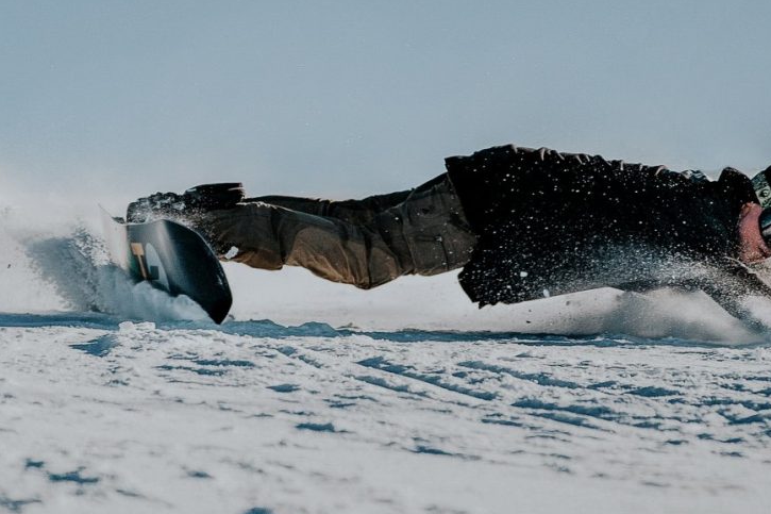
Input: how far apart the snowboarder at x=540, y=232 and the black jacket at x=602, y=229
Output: 0.15 metres
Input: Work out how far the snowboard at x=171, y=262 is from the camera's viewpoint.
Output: 2.43 metres
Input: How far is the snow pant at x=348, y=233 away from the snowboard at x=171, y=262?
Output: 0.47 metres
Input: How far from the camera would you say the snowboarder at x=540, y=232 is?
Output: 2.50 metres
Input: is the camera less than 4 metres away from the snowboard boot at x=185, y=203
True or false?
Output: True
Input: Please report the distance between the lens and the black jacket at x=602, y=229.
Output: 2.50 metres
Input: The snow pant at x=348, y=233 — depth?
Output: 2.65 metres
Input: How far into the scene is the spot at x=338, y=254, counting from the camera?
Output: 2.66 metres
